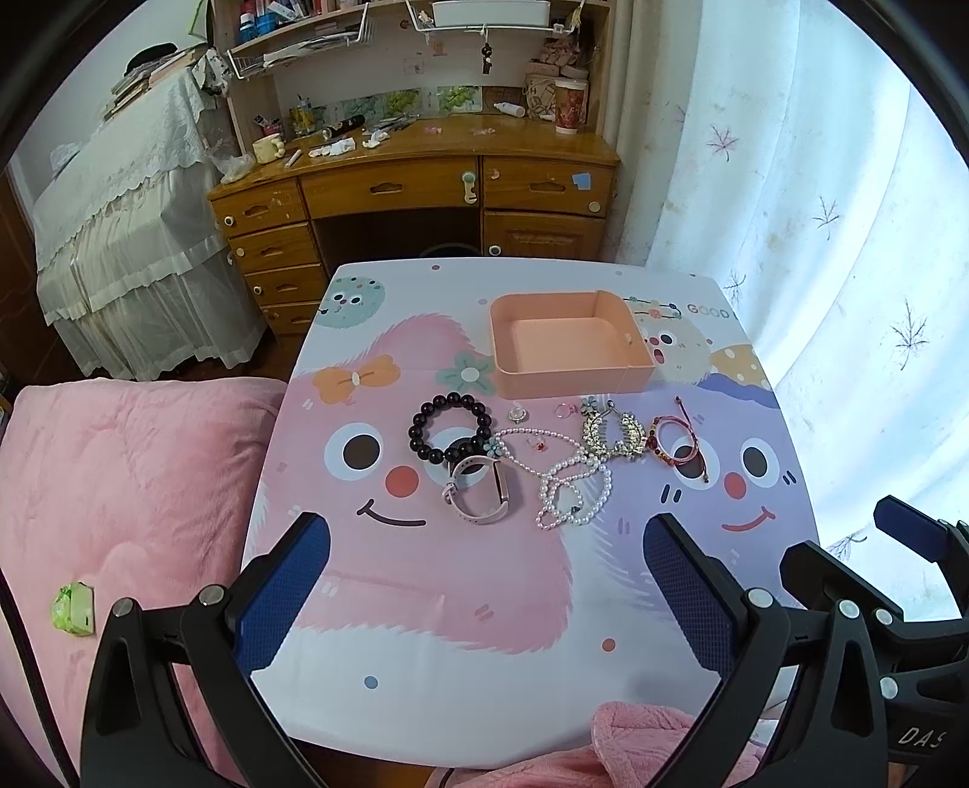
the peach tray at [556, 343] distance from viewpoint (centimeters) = 45.7
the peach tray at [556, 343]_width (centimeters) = 18.0
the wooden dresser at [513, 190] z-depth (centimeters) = 82.1
